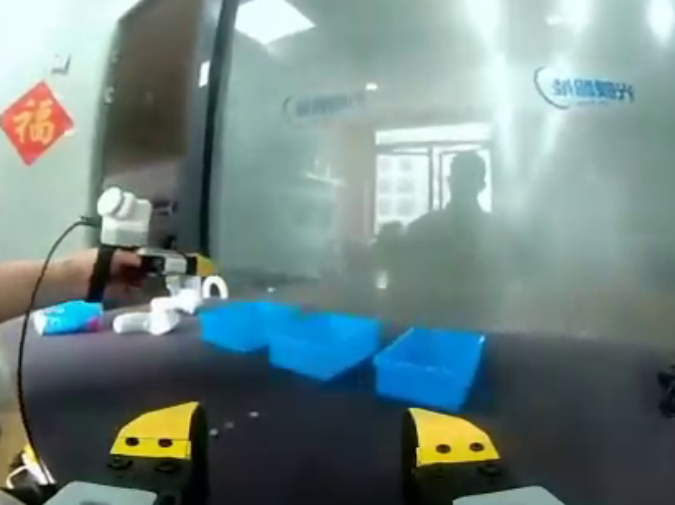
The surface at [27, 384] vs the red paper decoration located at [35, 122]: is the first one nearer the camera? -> yes
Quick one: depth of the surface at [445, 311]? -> approx. 72.7 centimeters
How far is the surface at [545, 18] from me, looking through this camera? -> approx. 54.1 centimeters
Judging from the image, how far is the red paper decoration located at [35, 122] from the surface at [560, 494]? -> approx. 210.2 centimeters
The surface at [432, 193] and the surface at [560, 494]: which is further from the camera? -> the surface at [432, 193]
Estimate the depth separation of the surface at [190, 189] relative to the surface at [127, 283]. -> approx. 62.6 centimeters
